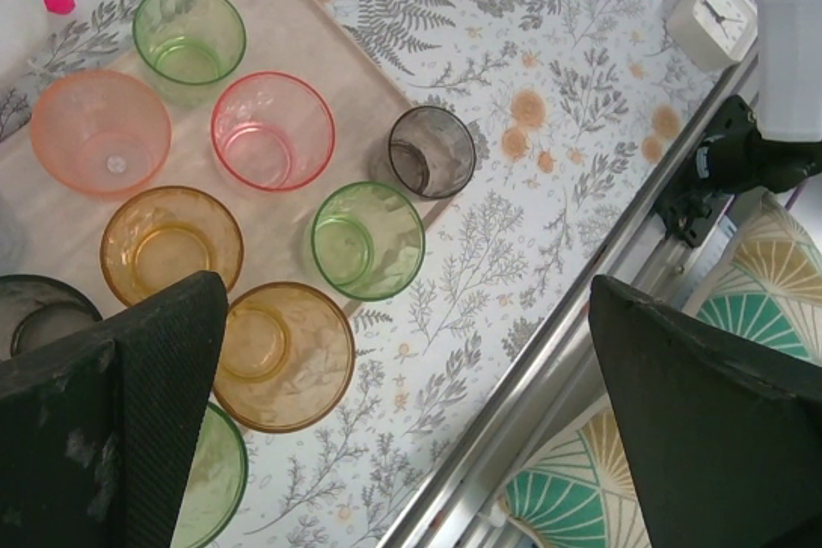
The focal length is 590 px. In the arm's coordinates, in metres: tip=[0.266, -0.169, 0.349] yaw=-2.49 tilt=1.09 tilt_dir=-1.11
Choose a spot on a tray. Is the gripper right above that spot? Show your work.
Tray: at (296, 40)
Spot straight below the gripper: (272, 307)
Offset right in the picture ≈ 0.022 m
Offset up in the picture ≈ 0.230 m
Picture right, in the arm's axes = (cos(yaw), sin(yaw)) = (cos(-2.49), sin(-2.49)) = (-0.795, -0.606)
Picture up, in the arm's axes = (-sin(yaw), cos(yaw)) = (0.606, -0.795)
Move = offset right × picture right + offset up × picture up = 0.022 × (-0.795, -0.606) + 0.230 × (0.606, -0.795) = (0.122, -0.196) m
New position = tip + move = (0.266, -0.169) + (0.122, -0.196) = (0.388, -0.365) m
Distance to move = √(0.122² + (-0.196)²) = 0.231 m
Lined up (within 0.02 m)? 0.231 ≥ 0.02, so no
